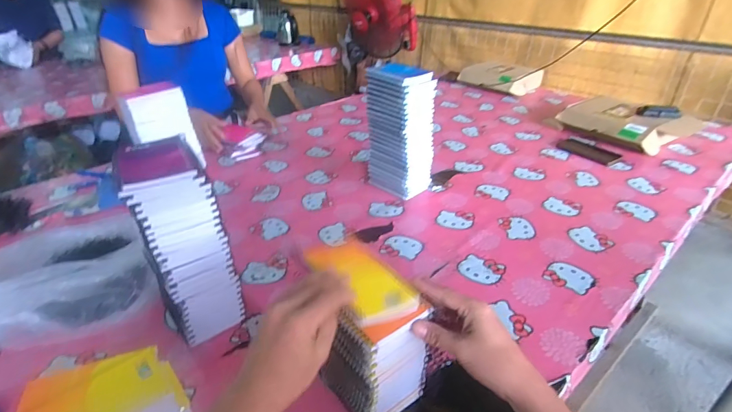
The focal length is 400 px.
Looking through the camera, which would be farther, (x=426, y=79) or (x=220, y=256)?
(x=426, y=79)

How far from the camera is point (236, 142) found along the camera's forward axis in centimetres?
121.0

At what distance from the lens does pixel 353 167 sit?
114.4cm

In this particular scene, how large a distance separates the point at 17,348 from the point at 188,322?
0.279 meters

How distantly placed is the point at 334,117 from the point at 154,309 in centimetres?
103.4

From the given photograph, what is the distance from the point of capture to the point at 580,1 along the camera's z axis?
182.2 cm

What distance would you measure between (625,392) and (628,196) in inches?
39.37

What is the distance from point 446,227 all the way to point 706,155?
2.903 feet

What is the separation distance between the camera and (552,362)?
0.579m

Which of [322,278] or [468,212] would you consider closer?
[322,278]

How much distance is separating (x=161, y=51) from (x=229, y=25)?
24.2cm

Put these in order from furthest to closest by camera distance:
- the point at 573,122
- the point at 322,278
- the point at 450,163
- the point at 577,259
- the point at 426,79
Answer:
the point at 573,122 → the point at 450,163 → the point at 426,79 → the point at 577,259 → the point at 322,278

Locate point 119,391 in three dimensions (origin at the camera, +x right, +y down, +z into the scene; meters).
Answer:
(-0.261, 0.195, 0.420)

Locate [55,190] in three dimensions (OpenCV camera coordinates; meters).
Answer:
(-0.828, -0.041, 1.059)

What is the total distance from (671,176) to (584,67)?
843 mm

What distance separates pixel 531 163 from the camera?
3.755 ft

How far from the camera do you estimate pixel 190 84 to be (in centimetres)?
134.6

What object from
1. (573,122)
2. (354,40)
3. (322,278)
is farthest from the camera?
(354,40)

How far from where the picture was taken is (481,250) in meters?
0.803

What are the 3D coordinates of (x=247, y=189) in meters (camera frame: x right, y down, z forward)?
(-0.310, -0.042, 1.042)

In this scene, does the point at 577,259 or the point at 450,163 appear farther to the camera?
the point at 450,163

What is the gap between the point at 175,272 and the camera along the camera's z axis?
544 mm

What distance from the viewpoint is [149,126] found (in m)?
1.019
